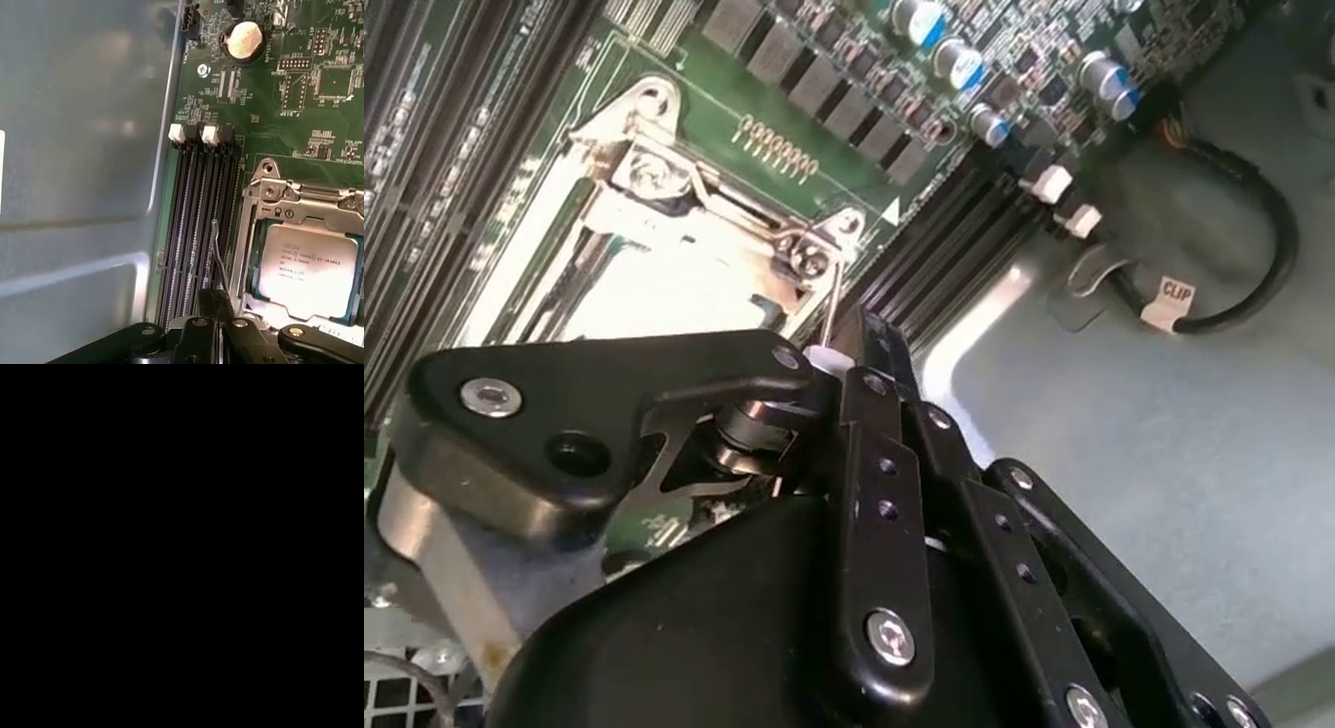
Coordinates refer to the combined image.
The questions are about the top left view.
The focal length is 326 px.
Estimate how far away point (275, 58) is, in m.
0.17
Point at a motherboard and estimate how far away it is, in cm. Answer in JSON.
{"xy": [320, 91], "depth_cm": 16.0}
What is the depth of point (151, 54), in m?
0.17
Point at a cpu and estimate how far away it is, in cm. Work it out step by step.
Position in the image: (305, 268)
Opposite edges: (260, 266), (352, 283)
Size in pixels = sqrt((352 - 260)**2 + (283 - 266)**2) = 94 px
True size ~ 4.3 cm
Depth = focal length * true size / size in pixels = 326 * 4.3 / 94 = 14.9 cm
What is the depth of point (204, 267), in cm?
18.6
